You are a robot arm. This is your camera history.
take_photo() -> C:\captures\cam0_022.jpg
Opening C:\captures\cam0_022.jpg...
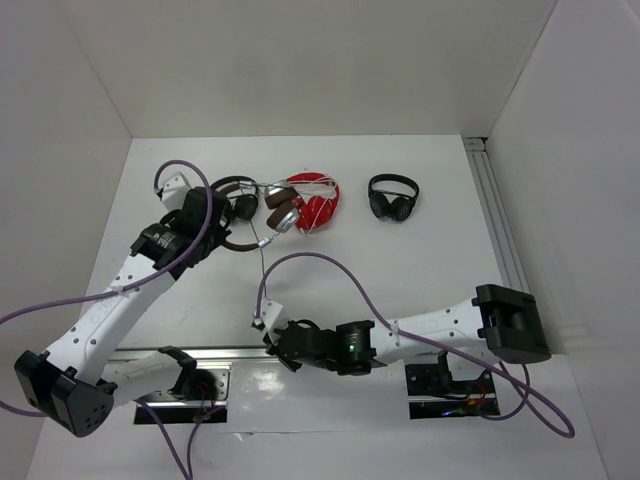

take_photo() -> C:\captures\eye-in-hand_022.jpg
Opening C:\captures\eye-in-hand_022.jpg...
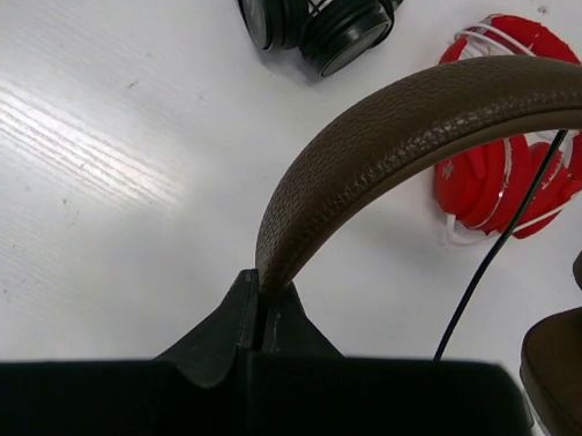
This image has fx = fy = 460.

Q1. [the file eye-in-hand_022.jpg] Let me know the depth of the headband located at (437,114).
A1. 3.9 inches

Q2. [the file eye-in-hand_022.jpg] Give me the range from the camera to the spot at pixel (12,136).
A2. 12.1 inches

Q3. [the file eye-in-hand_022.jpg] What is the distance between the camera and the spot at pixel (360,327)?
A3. 15.4 inches

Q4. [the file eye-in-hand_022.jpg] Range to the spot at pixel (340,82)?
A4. 15.0 inches

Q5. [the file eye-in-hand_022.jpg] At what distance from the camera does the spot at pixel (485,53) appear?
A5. 16.6 inches

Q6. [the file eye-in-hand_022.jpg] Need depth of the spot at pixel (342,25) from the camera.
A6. 12.3 inches

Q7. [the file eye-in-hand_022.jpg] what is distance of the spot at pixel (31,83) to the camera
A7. 12.2 inches

